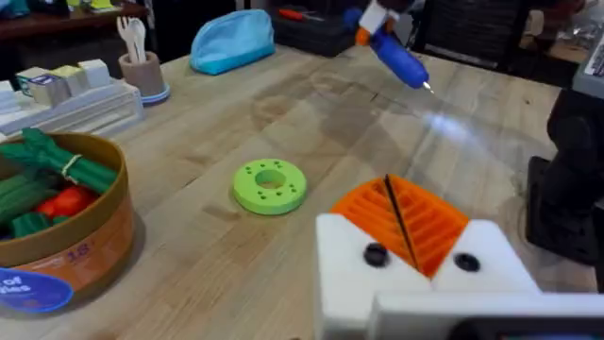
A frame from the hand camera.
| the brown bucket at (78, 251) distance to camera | 26 cm |
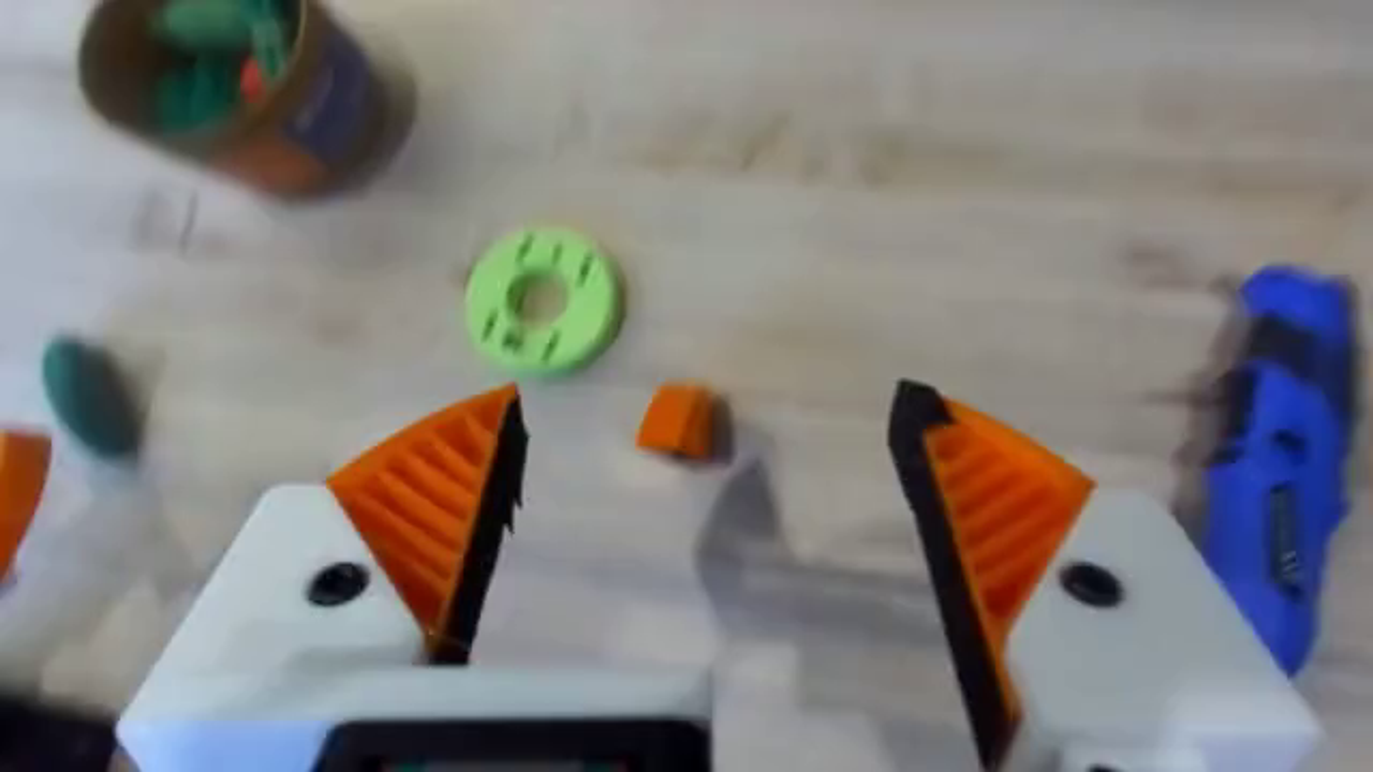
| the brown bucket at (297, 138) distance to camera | 44 cm |
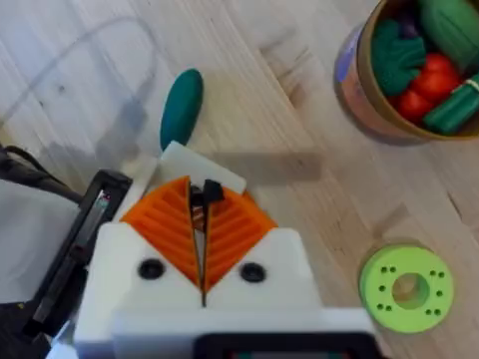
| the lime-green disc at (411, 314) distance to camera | 37 cm |
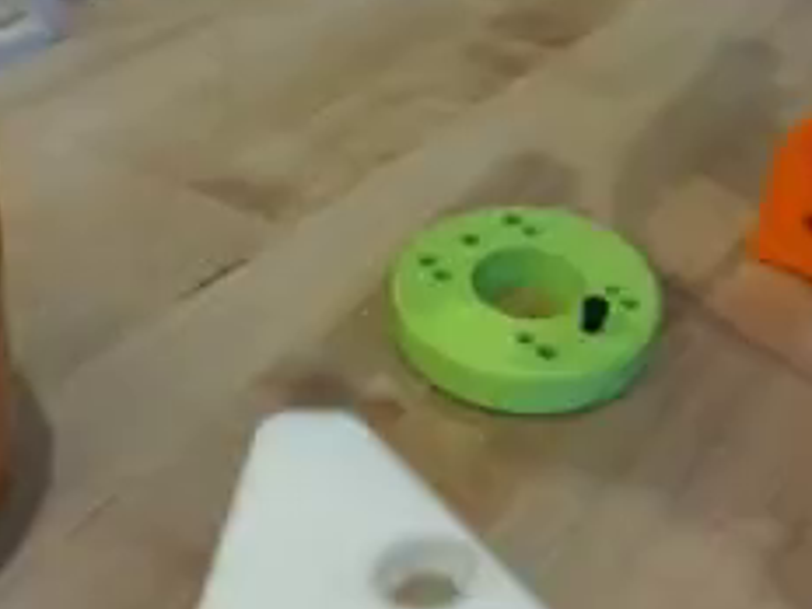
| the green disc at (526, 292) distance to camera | 44 cm |
